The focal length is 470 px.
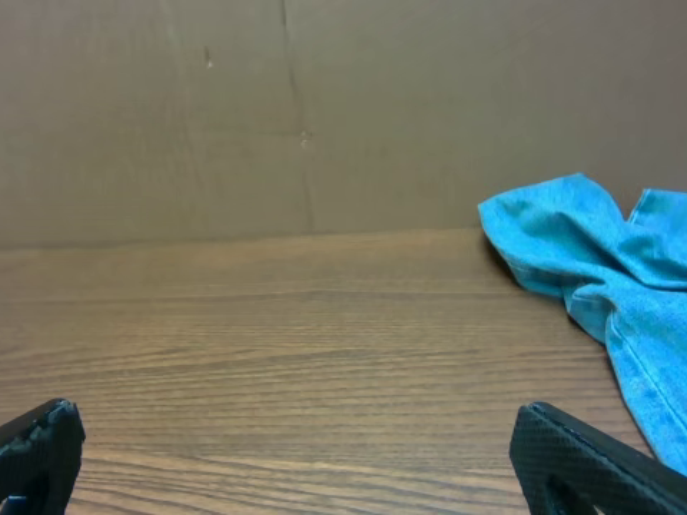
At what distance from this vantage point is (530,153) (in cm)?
57.2

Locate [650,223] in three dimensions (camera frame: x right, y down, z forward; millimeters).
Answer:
(310, -34, 503)

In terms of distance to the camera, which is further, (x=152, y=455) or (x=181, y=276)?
(x=181, y=276)

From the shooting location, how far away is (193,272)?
22.40 inches

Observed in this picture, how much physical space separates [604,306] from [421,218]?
0.907 ft

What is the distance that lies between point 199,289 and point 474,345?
0.307 meters

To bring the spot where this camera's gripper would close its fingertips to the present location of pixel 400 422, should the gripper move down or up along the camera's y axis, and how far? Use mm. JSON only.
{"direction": "down", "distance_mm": 83}

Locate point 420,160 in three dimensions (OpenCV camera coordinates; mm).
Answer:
(93, -119, 585)

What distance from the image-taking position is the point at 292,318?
46.2cm

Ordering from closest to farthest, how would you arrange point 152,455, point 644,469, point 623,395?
1. point 644,469
2. point 152,455
3. point 623,395

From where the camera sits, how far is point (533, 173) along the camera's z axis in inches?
22.95

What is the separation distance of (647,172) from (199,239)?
1.881 feet

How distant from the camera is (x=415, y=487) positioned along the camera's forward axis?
0.287 metres

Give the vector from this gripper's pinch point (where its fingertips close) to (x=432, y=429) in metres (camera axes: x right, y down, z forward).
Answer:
(0.070, 0.084, 0.232)

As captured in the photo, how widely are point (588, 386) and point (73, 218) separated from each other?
26.71 inches

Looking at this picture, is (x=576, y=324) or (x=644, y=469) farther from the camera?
(x=576, y=324)

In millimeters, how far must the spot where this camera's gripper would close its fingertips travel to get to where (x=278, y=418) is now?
265

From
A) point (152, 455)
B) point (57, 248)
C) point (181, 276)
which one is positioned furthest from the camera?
point (57, 248)

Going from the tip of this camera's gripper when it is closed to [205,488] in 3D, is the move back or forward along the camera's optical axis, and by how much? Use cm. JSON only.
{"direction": "forward", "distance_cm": 19.7}

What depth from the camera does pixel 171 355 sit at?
41.9cm

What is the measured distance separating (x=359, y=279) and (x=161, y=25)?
1.256 ft

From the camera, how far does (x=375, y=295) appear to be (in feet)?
1.608

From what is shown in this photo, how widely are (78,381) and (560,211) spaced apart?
49.2 cm

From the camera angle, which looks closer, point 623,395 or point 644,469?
point 644,469

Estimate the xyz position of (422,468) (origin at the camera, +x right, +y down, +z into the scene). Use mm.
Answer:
(49, 133, 299)

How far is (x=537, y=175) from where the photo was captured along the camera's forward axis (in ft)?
1.915

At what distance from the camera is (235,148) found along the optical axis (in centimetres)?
59.4
